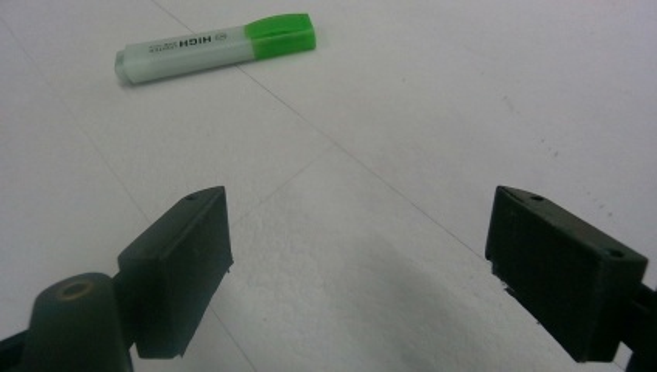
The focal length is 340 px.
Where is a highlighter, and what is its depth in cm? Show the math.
Position in the image: (217, 48)
Edge pixels: (116, 67), (313, 29)
Span in the image = sqrt((313 - 116)^2 + (67 - 29)^2) = 201 px
Real span: about 12.0 cm
Distance = focal length * real span / span in the image = 340 * 12.0 / 201 = 20.3 cm
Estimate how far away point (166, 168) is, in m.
0.172
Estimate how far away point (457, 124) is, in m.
0.178
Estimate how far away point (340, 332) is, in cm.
12.9
